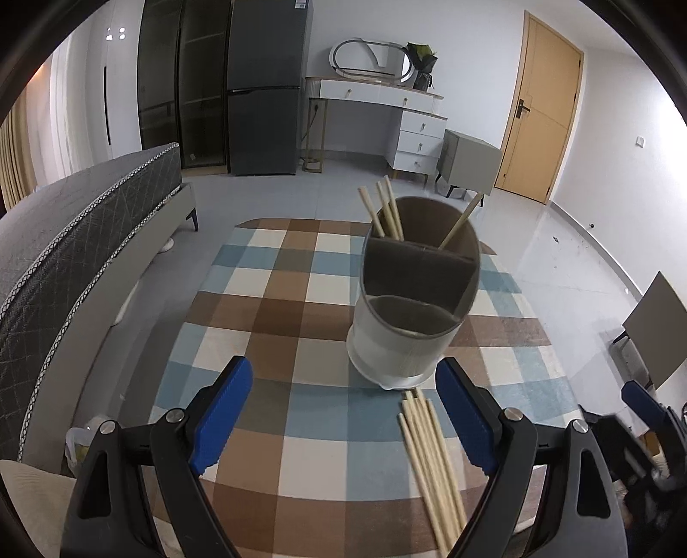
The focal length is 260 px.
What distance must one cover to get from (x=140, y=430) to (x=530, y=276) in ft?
4.879

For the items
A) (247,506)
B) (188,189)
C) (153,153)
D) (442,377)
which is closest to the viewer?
(442,377)

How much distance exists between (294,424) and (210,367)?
0.121 meters

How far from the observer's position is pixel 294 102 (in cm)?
132.7

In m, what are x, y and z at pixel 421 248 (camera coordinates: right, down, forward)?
(0.072, -0.040, 0.231)

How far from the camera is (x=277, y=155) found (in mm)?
1585

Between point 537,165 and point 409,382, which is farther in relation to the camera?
point 537,165

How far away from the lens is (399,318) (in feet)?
0.757

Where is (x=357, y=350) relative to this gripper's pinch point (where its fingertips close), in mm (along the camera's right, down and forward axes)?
(16, 27, 150)

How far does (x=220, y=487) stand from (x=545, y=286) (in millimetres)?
1482

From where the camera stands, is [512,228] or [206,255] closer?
[206,255]

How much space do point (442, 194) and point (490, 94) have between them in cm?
121.4

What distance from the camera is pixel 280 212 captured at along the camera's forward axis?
1.284 m

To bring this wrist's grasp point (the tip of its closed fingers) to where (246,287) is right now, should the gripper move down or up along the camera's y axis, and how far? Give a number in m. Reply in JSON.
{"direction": "up", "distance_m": 0.042}

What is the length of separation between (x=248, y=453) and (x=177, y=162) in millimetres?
1090

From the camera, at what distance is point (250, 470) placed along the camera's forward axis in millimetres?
200

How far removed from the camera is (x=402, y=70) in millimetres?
1501

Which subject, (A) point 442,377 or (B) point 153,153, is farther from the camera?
(B) point 153,153

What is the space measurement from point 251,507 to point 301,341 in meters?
0.203

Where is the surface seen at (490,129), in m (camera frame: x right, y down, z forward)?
(1.369, -1.511, 1.832)

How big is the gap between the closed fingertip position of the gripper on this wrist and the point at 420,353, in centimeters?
12.0

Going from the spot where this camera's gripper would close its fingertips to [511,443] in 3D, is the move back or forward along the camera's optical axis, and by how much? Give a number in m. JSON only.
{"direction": "back", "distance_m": 0.074}

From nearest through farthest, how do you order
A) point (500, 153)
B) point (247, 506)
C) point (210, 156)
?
point (247, 506) → point (500, 153) → point (210, 156)

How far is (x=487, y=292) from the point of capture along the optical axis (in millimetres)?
428

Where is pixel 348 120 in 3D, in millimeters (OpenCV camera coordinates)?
(45, -1439, 1885)

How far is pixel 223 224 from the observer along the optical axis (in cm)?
115.9

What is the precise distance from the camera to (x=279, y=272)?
40.9 cm
